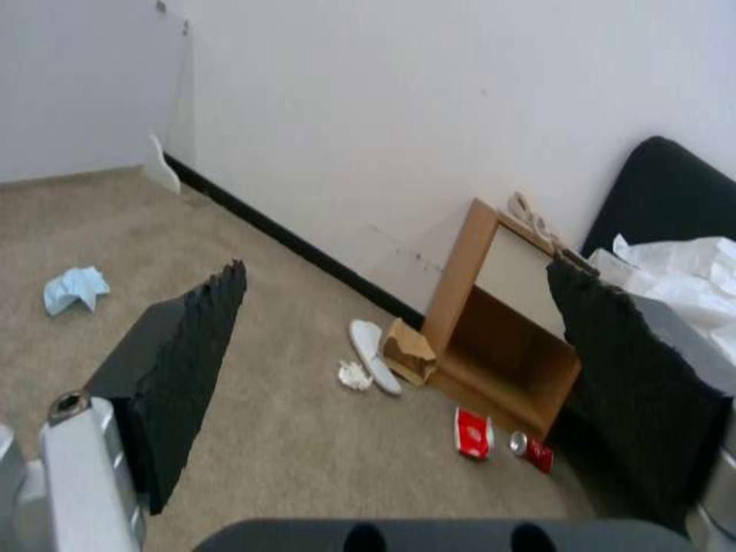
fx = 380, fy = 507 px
### How far does the camera sit from the spot at pixel column 573, row 44?
(1) 1.20 m (2) 0.79 m
1

### Compute the depth of the spot at pixel column 423, row 285 in camera coordinates.
(1) 1.41 m (2) 0.83 m
1

### Tell me how far into the scene the spot at pixel column 409, row 382 sits, measured from the camera.
(1) 0.57 m (2) 1.08 m (3) 0.30 m (4) 2.04 m
2

### What is the distance between the camera and the spot at pixel column 427, row 227?
(1) 1.37 m (2) 0.94 m
1

